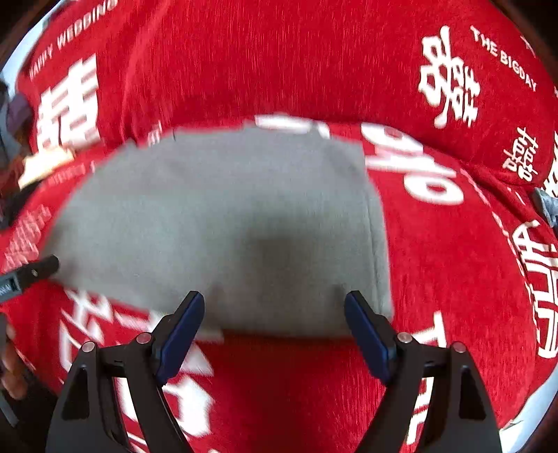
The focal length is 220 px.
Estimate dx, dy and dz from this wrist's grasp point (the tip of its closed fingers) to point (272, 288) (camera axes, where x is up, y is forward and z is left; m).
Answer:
(0.002, 0.014, 0.002)

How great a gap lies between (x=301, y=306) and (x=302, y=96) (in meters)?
0.309

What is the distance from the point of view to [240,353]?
0.123m

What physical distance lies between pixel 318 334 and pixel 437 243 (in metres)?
0.145

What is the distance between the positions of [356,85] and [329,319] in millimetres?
327

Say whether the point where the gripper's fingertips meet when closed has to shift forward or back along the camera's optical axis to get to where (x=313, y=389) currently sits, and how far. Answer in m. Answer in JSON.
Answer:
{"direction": "back", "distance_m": 0.022}

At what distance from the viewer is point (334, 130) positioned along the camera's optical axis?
299 mm

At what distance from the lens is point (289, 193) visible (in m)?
0.198

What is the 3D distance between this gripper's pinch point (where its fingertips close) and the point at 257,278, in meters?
0.025

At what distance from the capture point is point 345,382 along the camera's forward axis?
0.108 metres

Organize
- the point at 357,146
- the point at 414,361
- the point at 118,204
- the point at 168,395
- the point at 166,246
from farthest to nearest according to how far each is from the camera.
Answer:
the point at 357,146
the point at 118,204
the point at 166,246
the point at 168,395
the point at 414,361

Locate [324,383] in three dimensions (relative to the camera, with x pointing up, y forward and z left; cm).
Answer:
(-9.2, 10.9, -3.2)

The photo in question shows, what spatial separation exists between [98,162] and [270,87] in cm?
40.7

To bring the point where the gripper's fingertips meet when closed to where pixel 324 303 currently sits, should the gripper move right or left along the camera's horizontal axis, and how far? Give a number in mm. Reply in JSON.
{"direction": "right", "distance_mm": 32}

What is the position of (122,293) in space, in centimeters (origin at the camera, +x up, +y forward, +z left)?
(-4.7, 14.3, 12.8)

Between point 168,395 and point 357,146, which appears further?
point 357,146

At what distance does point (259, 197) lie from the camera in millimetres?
198

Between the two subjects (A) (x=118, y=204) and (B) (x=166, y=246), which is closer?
(B) (x=166, y=246)

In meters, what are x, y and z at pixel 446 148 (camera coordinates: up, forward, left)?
(0.177, 0.298, -0.343)

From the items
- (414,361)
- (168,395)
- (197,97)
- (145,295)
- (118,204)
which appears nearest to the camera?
(414,361)

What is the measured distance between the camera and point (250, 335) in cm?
12.9

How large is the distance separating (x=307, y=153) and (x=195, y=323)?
0.220 meters

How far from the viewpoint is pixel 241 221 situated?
0.588 ft

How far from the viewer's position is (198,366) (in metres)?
0.116

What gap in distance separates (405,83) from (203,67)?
0.323m

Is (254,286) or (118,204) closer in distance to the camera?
(254,286)

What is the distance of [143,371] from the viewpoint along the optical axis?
2.00 inches
